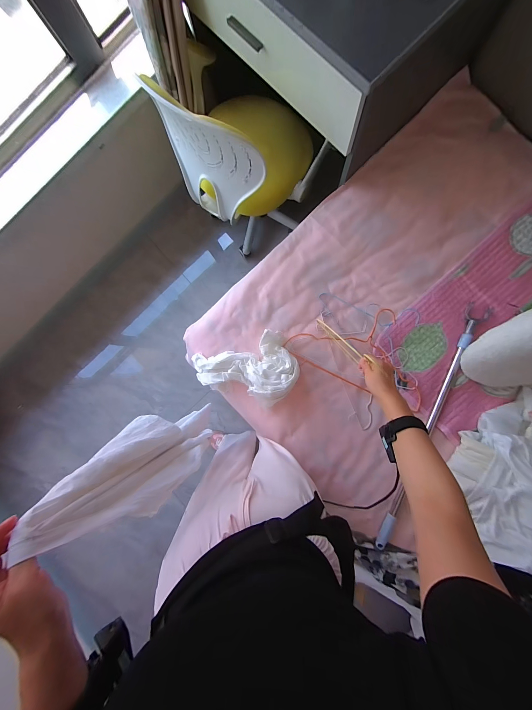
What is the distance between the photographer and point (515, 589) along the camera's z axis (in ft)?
2.097

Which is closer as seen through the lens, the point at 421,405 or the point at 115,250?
the point at 421,405

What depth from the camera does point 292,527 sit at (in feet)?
1.244

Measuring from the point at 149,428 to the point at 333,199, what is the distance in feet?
2.693

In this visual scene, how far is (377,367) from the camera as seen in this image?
1.736 ft

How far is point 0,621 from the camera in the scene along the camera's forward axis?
0.232 meters

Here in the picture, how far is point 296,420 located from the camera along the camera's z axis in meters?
0.784

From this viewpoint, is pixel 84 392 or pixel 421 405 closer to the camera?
pixel 421 405

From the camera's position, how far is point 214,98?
0.952m

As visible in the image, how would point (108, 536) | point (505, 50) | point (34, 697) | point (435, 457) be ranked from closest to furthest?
point (34, 697)
point (435, 457)
point (505, 50)
point (108, 536)

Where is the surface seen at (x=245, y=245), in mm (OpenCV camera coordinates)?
(-96, -523, 1203)

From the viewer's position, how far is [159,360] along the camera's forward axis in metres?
1.312

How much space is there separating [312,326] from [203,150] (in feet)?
1.967

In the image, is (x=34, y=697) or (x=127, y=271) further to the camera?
(x=127, y=271)

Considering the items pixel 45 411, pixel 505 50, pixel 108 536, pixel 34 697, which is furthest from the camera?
pixel 45 411

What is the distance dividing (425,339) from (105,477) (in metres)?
0.840

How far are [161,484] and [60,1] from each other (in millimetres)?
1274

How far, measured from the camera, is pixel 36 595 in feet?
0.814

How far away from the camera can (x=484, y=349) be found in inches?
23.72

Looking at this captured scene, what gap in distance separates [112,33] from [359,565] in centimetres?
187.9

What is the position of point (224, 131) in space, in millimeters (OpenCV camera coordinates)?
(-102, -549, 620)

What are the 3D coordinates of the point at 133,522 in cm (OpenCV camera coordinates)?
(-65.6, 82.7, 125.0)

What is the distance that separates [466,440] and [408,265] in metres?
0.526
